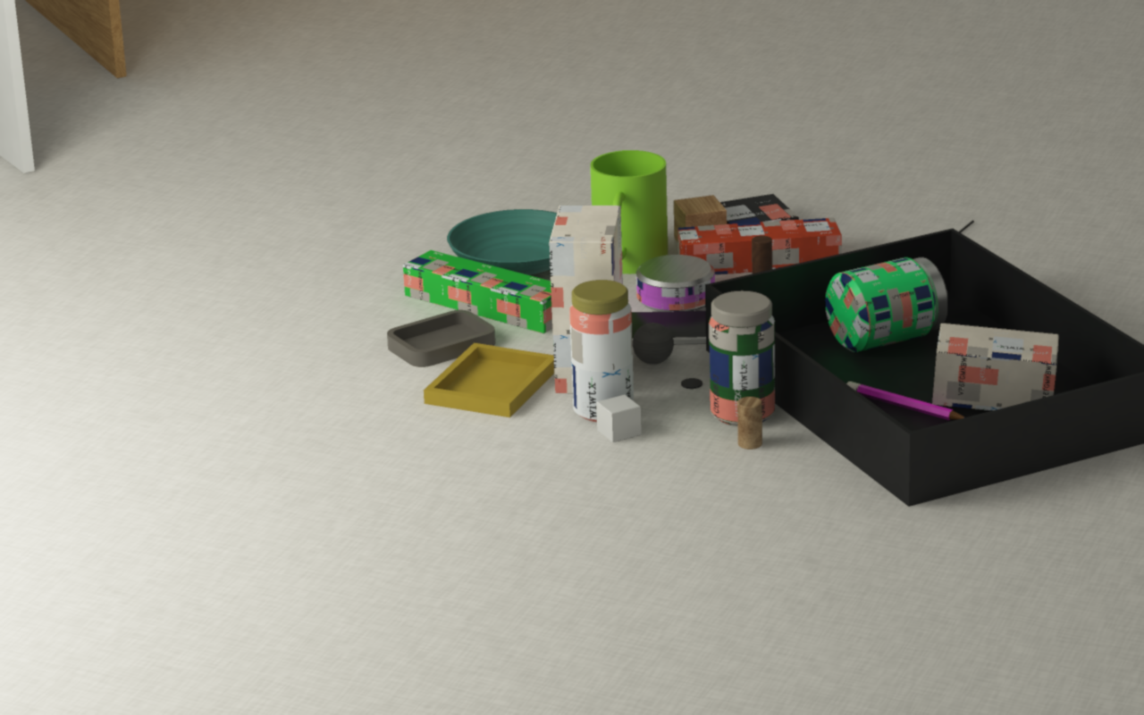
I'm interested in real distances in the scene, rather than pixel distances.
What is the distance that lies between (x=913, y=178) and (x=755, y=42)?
535 mm

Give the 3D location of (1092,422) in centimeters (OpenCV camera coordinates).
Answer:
(49.5, 6.2, 282.1)

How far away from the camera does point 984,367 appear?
9.500ft

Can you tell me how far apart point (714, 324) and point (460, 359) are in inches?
11.84

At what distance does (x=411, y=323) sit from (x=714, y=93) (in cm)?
81.2

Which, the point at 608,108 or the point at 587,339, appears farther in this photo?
the point at 608,108

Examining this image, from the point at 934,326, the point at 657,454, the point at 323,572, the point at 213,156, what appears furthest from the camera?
the point at 213,156

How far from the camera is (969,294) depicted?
3161 millimetres

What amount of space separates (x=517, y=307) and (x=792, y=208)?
441 mm

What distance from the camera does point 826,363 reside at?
3043 millimetres

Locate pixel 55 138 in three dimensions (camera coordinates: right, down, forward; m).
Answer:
(-0.649, -0.276, 3.732)

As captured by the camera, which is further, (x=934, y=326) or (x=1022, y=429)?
(x=934, y=326)

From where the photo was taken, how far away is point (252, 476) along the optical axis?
2.861 m

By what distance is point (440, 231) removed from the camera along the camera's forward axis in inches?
134.26

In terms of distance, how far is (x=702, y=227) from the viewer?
3291 millimetres

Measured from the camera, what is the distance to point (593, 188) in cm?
326.5

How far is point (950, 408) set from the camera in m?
2.937

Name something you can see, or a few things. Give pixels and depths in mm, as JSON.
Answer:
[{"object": "mug", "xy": [636, 199], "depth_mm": 3242}, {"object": "tray", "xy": [491, 380], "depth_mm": 3034}]
